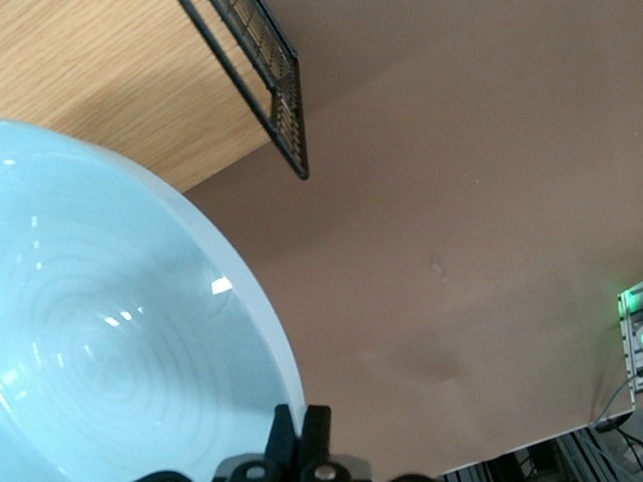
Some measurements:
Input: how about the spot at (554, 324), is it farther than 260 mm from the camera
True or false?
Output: true
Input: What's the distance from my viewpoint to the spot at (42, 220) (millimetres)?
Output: about 177 mm
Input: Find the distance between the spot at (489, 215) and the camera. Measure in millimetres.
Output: about 547 mm
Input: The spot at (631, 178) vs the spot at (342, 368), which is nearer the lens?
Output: the spot at (631, 178)
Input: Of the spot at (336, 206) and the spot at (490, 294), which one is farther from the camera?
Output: the spot at (490, 294)
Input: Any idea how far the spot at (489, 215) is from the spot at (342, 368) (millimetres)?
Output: about 276 mm
